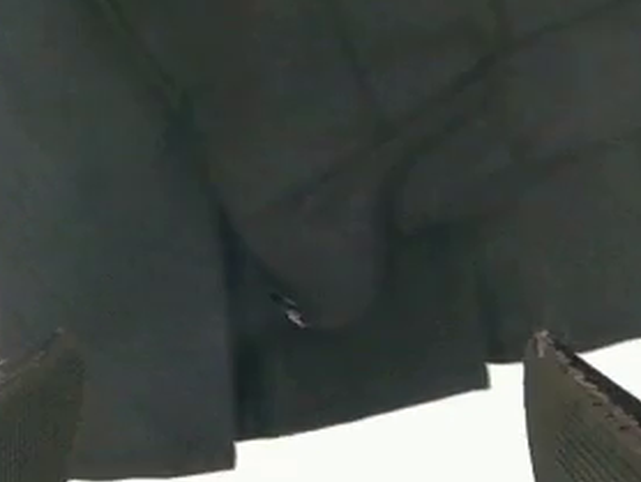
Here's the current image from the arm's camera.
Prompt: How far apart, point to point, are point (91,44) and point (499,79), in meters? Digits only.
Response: 0.102

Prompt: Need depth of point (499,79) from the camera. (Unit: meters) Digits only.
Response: 0.233

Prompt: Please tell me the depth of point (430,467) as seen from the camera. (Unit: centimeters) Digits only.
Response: 27.2

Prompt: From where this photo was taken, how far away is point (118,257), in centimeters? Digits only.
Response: 22.3

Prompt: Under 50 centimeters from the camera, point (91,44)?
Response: Yep

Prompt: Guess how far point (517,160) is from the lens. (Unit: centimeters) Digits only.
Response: 24.0

